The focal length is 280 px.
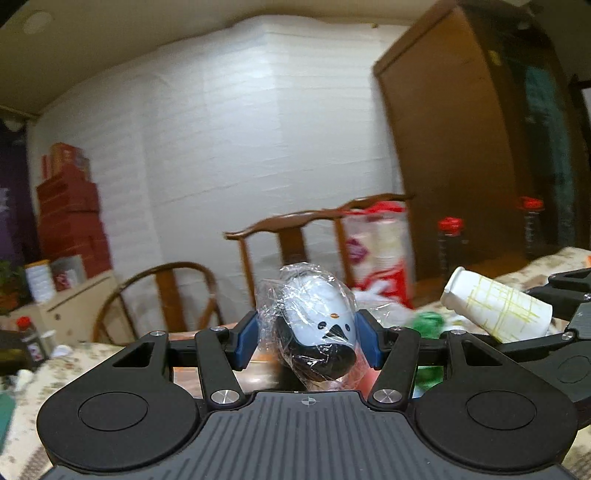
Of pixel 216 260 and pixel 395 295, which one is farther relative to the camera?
pixel 216 260

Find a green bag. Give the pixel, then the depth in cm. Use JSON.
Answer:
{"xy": [429, 321], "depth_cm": 39.3}

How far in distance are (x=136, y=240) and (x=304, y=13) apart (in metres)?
1.719

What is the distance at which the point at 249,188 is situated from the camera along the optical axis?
1.382 metres

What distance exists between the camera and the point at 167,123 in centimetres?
127.5

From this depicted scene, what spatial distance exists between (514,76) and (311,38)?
3.851 ft

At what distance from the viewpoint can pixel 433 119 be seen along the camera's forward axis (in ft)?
3.728

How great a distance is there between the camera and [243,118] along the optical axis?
1.313 meters

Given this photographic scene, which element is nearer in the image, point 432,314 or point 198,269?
point 432,314

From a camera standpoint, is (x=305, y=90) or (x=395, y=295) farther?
(x=305, y=90)

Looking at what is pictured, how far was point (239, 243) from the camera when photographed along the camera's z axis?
1081mm

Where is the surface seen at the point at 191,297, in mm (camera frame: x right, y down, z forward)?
(-627, 256, 1383)

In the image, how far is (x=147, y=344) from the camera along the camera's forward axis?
8.3 centimetres

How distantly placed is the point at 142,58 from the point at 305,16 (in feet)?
3.463

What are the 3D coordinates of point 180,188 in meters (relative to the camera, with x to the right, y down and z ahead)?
(-0.681, -0.325, 1.348)

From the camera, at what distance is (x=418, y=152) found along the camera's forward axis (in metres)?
1.339

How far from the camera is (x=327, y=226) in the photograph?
4.906ft

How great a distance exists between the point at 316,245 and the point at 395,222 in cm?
95.4
